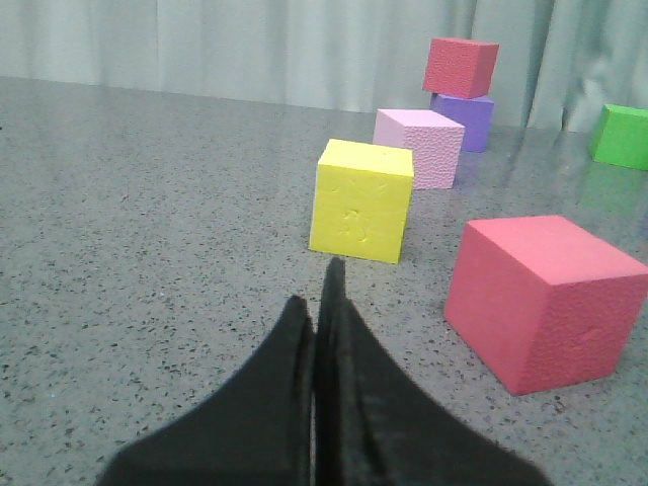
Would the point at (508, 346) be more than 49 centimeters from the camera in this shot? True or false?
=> false
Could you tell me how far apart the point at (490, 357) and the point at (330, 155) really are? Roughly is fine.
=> about 15 centimeters
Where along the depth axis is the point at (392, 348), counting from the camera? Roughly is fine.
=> about 25 centimeters
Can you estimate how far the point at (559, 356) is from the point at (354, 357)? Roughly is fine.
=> about 17 centimeters
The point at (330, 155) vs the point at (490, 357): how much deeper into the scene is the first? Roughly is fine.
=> about 8 centimeters
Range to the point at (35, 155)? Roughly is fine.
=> about 44 centimeters
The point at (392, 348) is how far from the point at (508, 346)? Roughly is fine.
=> about 5 centimeters
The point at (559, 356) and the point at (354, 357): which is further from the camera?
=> the point at (559, 356)
